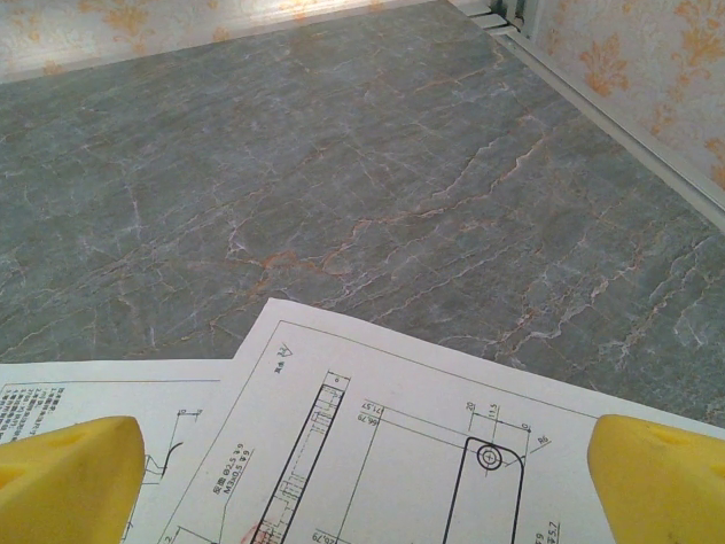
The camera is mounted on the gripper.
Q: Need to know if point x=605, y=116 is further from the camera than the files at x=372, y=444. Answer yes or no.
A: Yes
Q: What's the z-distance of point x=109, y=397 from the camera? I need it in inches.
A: Approx. 6.9 inches
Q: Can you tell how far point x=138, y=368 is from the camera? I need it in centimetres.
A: Approx. 18.2 centimetres
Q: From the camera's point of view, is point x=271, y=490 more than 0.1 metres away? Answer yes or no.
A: Yes
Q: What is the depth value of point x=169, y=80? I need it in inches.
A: Approx. 13.2 inches
